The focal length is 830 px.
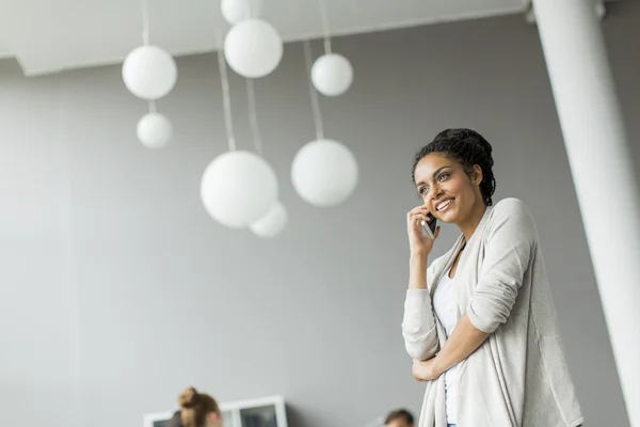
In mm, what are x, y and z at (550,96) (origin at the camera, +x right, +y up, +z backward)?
(1656, 837, -5973)

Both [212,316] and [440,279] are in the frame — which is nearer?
[440,279]

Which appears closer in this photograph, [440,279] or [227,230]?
[440,279]

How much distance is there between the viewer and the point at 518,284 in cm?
137

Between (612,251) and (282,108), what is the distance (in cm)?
266

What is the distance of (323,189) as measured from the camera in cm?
239

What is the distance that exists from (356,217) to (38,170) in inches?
88.1

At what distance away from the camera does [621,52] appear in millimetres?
6082

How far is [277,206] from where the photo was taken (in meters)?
4.42

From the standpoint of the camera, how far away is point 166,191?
226 inches

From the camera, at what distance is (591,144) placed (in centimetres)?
424

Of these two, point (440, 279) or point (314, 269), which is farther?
point (314, 269)

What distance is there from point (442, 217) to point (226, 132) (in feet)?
14.7

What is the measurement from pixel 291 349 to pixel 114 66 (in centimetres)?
240

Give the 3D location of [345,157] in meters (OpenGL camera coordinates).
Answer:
(0.07, 0.16, -2.45)

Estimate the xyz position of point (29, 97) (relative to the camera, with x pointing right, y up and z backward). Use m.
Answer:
(-2.07, 0.82, -5.93)

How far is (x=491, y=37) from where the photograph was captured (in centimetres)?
607

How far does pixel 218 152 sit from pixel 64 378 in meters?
1.82

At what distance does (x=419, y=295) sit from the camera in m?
1.50

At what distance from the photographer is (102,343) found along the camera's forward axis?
5477 millimetres

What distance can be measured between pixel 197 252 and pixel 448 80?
2155 millimetres
